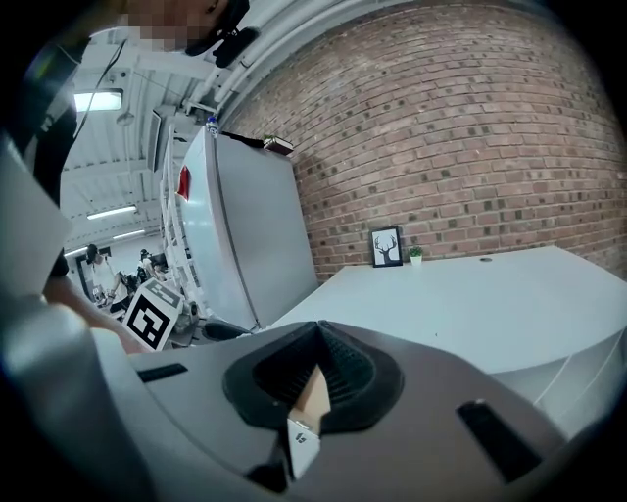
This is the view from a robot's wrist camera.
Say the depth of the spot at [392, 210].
Around 27.4 inches.
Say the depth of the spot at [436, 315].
Around 11.9 inches.
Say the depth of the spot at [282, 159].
Around 31.3 inches.
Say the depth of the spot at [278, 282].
Around 27.8 inches.
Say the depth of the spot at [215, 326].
Around 8.5 inches.
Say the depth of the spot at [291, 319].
Around 18.3 inches.
